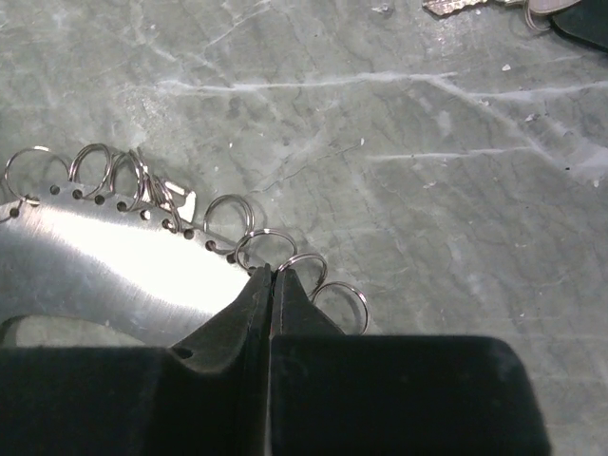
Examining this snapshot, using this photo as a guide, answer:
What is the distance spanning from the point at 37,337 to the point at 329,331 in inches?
5.66

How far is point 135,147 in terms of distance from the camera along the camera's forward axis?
0.162 metres

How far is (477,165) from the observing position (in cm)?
15.1

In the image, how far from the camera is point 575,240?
0.149 m

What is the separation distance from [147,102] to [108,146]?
0.024 metres

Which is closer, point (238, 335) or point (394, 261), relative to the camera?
point (238, 335)

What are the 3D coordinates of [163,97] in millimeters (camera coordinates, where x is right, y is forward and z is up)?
(-55, 161, 52)

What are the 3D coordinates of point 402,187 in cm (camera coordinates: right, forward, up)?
(3.6, 15.4, 1.5)

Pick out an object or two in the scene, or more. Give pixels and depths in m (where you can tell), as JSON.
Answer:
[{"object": "keyring", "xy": [102, 266]}, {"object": "table", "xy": [472, 190], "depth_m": 0.152}]

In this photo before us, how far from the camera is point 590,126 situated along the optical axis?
14.8 cm

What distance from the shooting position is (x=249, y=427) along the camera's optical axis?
6.2 centimetres

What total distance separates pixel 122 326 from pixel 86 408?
0.479 ft

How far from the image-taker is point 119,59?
0.531ft

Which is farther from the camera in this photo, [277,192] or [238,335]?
[277,192]

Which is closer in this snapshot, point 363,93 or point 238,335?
point 238,335

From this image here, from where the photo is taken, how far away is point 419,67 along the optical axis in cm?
15.2

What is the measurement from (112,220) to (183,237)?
0.030 metres

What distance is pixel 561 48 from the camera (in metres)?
0.148
